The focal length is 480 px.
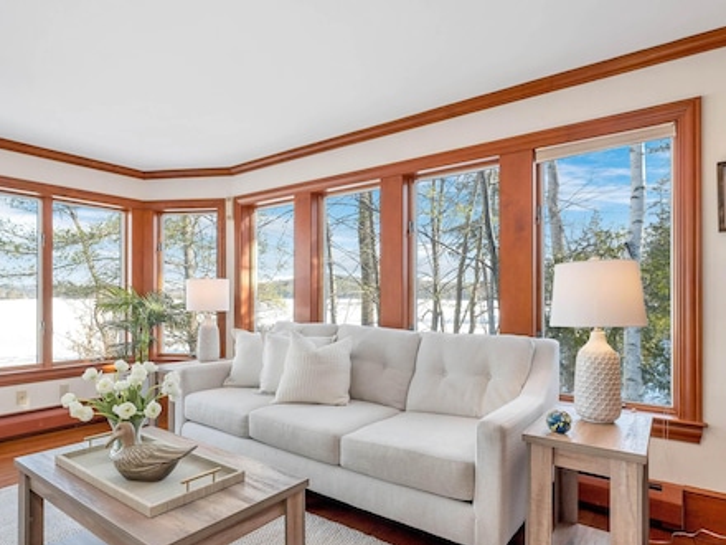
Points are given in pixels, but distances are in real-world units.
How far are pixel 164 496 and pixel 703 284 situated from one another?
257cm

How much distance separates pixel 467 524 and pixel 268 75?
2477 millimetres

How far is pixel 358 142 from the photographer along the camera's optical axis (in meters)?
3.74

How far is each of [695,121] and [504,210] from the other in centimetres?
101

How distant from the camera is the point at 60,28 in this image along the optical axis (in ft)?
7.07

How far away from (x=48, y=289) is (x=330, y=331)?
2573mm

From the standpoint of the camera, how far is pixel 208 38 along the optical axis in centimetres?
231

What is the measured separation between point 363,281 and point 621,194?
185 centimetres

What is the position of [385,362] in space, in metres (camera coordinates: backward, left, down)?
(-3.00, -0.13, 0.57)

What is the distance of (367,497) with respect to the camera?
2.23 m

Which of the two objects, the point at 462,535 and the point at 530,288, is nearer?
the point at 462,535

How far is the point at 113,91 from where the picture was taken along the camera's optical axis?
2.86 meters

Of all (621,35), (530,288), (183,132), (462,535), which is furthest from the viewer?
(183,132)

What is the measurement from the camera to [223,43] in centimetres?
236

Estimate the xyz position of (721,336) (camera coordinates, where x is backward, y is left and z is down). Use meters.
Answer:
(-2.39, -1.69, 0.31)

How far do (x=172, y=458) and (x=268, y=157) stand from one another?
10.3ft

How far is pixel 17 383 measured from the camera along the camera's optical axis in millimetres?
3675

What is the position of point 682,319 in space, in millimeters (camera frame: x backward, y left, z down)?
(-2495, -1579, 238)

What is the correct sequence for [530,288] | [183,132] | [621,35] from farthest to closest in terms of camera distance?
[183,132], [530,288], [621,35]

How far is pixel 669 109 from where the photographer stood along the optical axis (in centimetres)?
254

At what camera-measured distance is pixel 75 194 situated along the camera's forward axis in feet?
13.5

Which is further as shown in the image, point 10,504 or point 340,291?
point 340,291

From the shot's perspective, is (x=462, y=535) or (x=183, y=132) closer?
(x=462, y=535)
